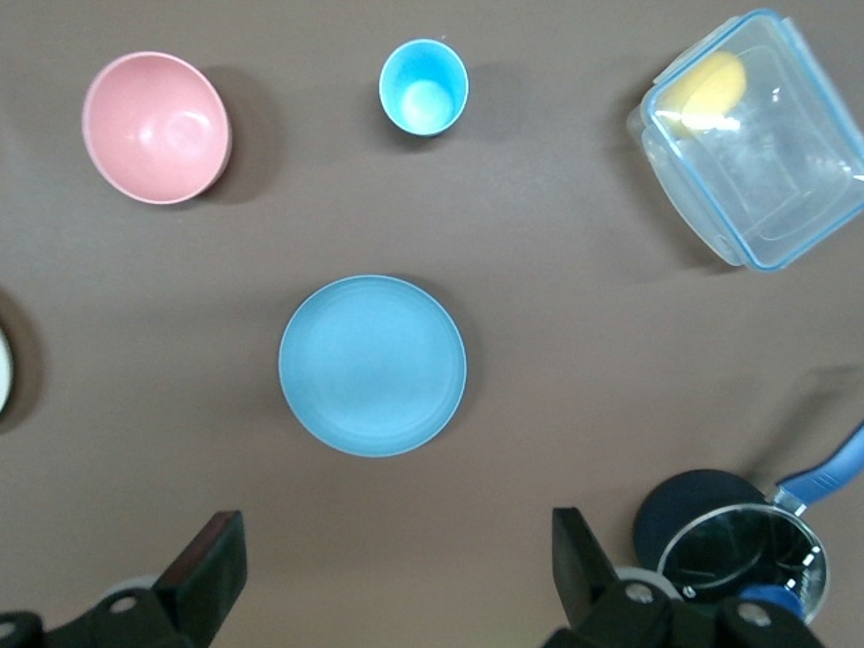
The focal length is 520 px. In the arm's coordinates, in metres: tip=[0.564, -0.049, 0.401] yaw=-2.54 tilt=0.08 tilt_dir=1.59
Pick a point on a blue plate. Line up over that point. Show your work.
Blue plate: at (373, 365)
Going straight down, the gripper lands at: (439, 312)
Error right in the image: about -0.072 m
Error up in the image: about -0.057 m
Image right, in the arm's axes = (cos(yaw), sin(yaw)) = (cos(-2.54), sin(-2.54)) = (-0.824, -0.566)
Image up, in the arm's axes = (-sin(yaw), cos(yaw)) = (0.566, -0.824)
Move = error right * image right + error up * image up = -0.072 * (-0.824, -0.566) + (-0.057) * (0.566, -0.824) = (0.027, 0.088) m
Goal = tip + move = (0.564, -0.049) + (0.027, 0.088) = (0.591, 0.039) m
Distance to move = sqrt(0.027^2 + 0.088^2) = 0.092 m
Lined up already (within 0.02 m)? 0.092 >= 0.02, so no
